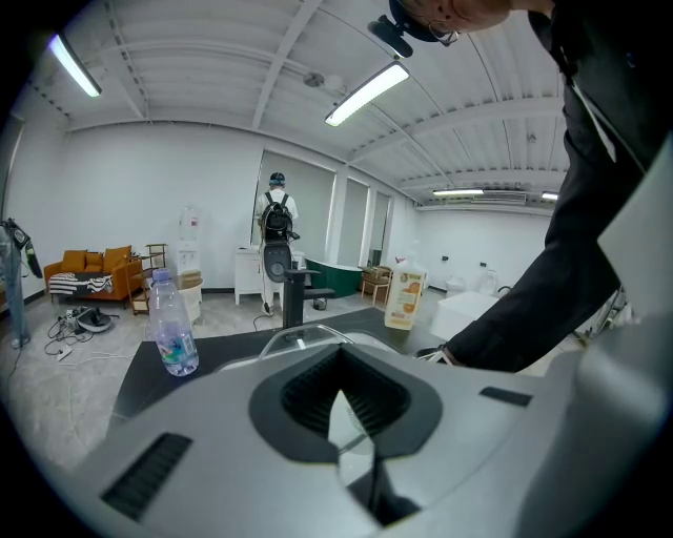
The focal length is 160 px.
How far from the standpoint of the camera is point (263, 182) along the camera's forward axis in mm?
2332

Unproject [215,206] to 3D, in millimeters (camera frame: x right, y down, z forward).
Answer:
(-1810, -911, 1939)

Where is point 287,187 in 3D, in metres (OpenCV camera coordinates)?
(-0.869, -1.424, 2.579)

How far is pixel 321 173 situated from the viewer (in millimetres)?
2864

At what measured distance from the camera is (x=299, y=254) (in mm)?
2364

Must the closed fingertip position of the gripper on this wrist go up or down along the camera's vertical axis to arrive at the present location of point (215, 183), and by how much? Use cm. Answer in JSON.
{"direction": "up", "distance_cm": 131.2}

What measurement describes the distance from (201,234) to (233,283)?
90.7cm

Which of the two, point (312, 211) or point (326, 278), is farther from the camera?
point (312, 211)

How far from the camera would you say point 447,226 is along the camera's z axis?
3837mm

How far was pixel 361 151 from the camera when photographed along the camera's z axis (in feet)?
8.319

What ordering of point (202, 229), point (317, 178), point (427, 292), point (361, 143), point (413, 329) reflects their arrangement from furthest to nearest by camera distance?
point (427, 292)
point (317, 178)
point (361, 143)
point (202, 229)
point (413, 329)

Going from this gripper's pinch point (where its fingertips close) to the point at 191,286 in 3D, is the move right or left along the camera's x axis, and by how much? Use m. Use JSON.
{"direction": "left", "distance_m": 1.549}

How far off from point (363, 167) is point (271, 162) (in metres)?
1.839

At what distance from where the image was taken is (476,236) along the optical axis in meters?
3.242

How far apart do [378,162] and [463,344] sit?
3.678 meters

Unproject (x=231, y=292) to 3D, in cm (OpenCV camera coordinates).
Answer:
(-170.7, 41.4, 230.0)

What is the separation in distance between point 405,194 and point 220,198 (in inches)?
167.62

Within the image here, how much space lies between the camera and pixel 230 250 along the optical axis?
2.208 m

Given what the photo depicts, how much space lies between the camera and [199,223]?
1.675 meters

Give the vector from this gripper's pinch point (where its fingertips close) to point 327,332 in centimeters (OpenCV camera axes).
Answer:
(-3.3, 13.3, 32.1)

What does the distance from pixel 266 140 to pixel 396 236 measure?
375.7 centimetres

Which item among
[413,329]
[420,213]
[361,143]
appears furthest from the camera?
[420,213]

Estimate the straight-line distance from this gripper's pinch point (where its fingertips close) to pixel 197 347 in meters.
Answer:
0.389

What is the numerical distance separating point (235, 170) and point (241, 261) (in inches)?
57.04

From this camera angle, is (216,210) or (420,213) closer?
(216,210)

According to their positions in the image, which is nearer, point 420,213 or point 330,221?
point 330,221

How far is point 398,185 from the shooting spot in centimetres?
364.7
